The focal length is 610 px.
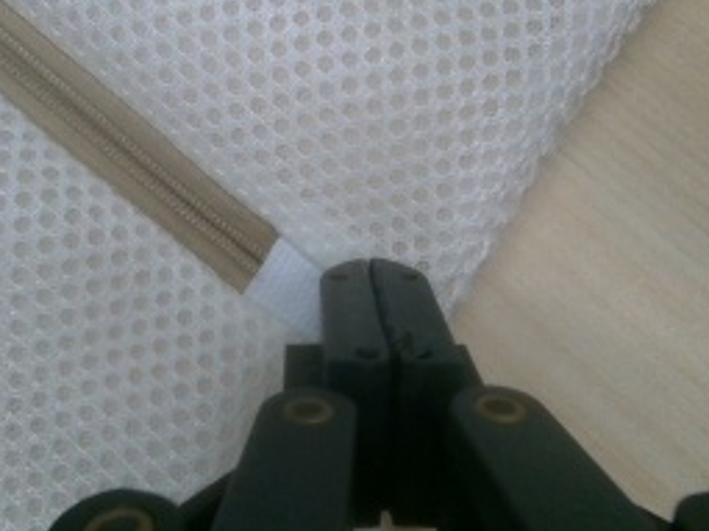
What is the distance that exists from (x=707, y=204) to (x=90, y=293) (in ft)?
0.349

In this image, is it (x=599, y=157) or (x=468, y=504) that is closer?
(x=468, y=504)

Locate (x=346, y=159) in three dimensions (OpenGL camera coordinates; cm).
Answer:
(-0.2, 1.7, -9.6)

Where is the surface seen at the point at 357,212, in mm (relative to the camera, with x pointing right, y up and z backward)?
(0, 8, -94)

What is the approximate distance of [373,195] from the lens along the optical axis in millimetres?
95

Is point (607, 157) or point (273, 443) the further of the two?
point (607, 157)

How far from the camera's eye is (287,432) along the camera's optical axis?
2.46 inches

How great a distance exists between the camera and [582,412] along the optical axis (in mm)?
109

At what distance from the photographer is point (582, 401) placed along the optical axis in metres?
0.109

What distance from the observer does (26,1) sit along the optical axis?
11.6 centimetres

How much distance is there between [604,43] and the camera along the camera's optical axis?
0.366 feet

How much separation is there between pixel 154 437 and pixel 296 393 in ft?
0.099

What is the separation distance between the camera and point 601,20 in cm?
11.1

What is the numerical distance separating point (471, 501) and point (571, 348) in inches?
2.15

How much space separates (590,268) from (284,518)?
0.079 metres

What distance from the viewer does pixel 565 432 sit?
0.064 metres

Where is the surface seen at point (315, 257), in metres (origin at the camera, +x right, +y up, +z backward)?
(-0.006, 0.001, -0.093)

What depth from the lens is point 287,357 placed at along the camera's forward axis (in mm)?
83

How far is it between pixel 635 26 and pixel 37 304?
0.114 meters

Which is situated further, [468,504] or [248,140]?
[248,140]

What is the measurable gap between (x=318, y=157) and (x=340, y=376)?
37 mm
